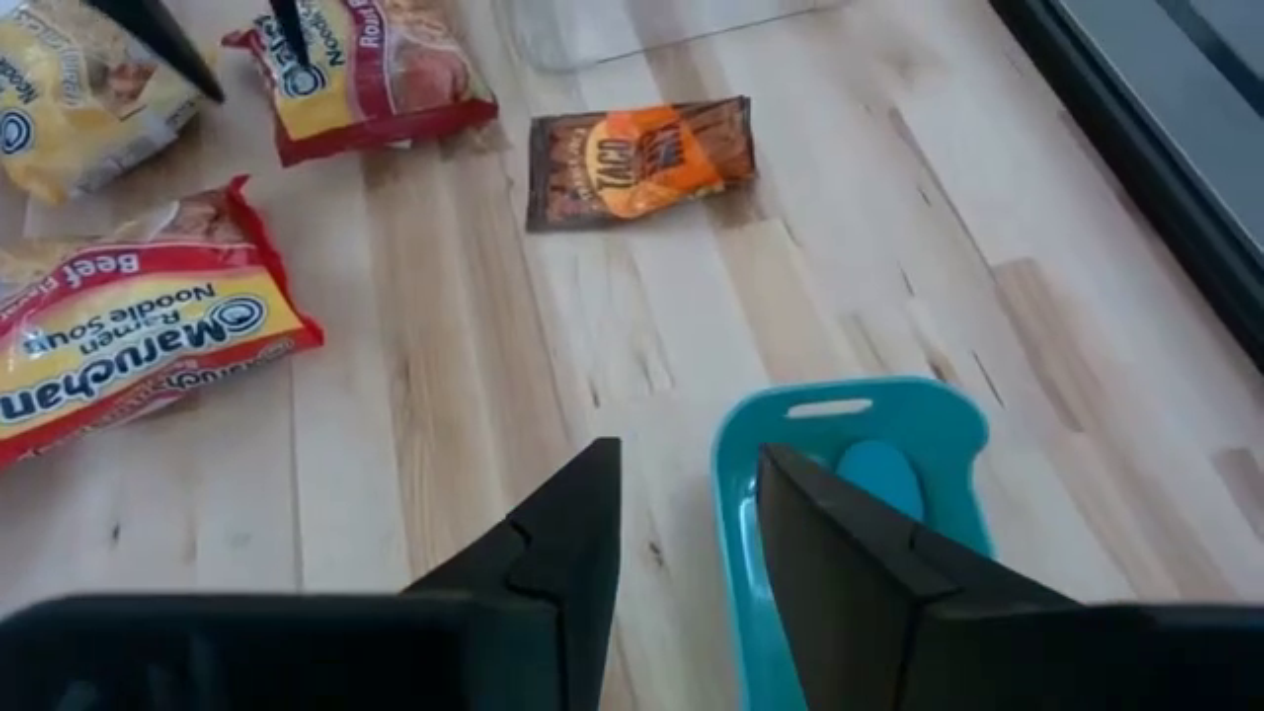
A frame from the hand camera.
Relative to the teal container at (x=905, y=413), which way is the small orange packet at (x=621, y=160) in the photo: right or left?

Left.

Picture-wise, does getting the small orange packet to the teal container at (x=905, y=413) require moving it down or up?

Down.

